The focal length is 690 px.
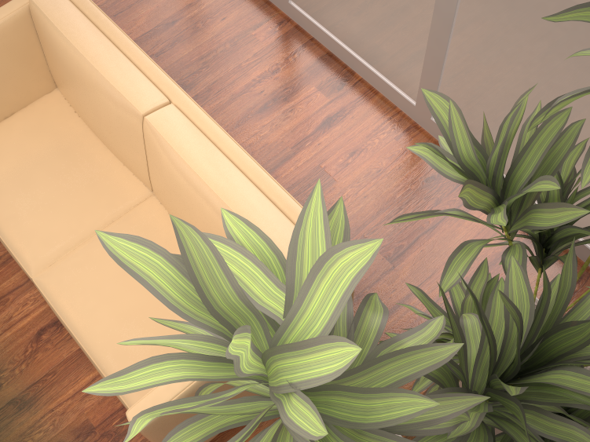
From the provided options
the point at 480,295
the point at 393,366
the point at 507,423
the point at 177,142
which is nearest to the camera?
the point at 393,366

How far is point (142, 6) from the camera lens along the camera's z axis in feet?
12.7

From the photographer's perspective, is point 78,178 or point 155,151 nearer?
point 155,151

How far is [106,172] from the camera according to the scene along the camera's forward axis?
2.88 meters

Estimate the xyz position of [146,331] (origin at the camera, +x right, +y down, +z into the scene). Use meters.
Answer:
(-0.55, 0.41, 2.51)

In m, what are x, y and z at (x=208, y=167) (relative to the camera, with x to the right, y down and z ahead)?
(-0.29, -0.18, 2.36)

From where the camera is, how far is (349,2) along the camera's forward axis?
10.7 ft

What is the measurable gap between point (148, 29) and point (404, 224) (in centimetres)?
179

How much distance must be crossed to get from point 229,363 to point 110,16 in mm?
3201

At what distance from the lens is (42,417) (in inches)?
110

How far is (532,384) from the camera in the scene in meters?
1.56

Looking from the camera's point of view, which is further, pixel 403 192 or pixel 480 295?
pixel 403 192

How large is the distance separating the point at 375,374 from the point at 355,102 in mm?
2610

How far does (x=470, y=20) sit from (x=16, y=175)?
6.28ft

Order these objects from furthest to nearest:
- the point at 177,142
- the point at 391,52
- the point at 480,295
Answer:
the point at 391,52 → the point at 177,142 → the point at 480,295

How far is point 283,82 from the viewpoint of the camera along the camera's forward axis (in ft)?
11.8

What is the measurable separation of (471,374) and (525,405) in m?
0.18

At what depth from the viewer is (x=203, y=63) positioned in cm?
367

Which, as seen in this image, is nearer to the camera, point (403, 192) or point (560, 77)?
point (560, 77)

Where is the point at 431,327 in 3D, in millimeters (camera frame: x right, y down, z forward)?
(245, 192, 1248)

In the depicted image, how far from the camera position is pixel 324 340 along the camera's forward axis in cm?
78

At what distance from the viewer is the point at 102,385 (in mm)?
1033

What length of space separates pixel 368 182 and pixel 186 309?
236cm
